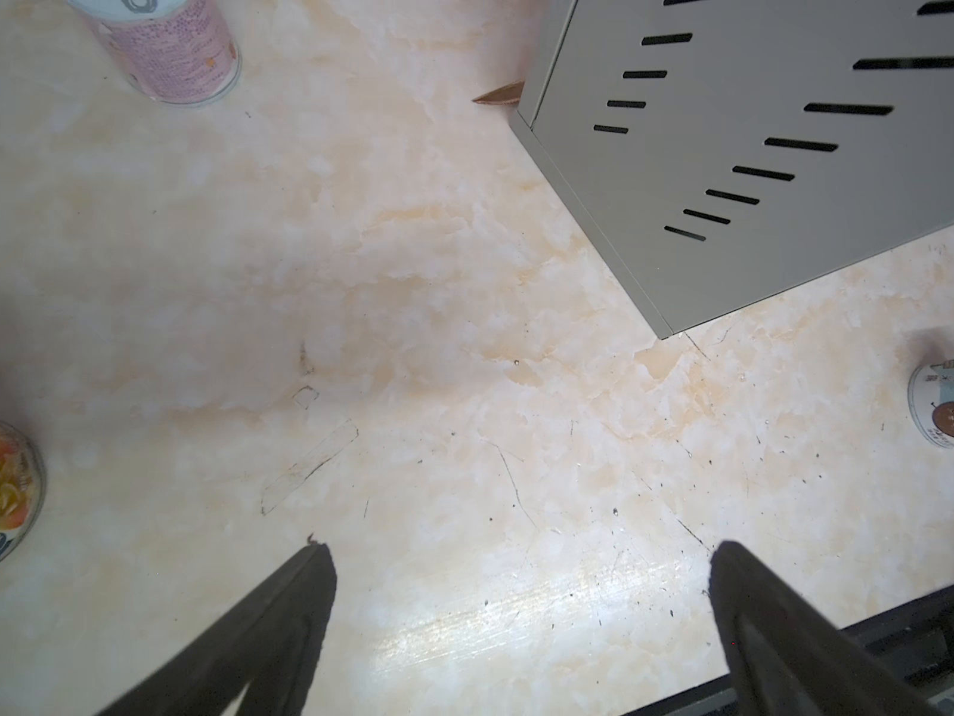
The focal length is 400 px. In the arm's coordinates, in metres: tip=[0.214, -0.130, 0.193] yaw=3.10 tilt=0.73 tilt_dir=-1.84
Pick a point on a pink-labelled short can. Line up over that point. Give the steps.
Pink-labelled short can: pixel (167, 40)
Spot straight below the gripper: (458, 490)
Error right in the picture ~ -0.184 m
Error up in the picture ~ 0.247 m
Picture right, in the arm's axes = (cos(yaw), sin(yaw)) = (cos(3.10), sin(3.10)) = (-0.999, 0.042)
Picture up, in the arm's axes = (-sin(yaw), cos(yaw)) = (-0.042, -0.999)
Move = error right * picture right + error up * picture up = -0.184 * (-0.999, 0.042) + 0.247 * (-0.042, -0.999) = (0.173, -0.254) m
New position = tip + move = (0.214, -0.130) + (0.173, -0.254) = (0.387, -0.384) m
Distance to move = sqrt(0.173**2 + (-0.254)**2) = 0.307 m
Already lined up (within 0.02 m)? 0.307 >= 0.02, so no
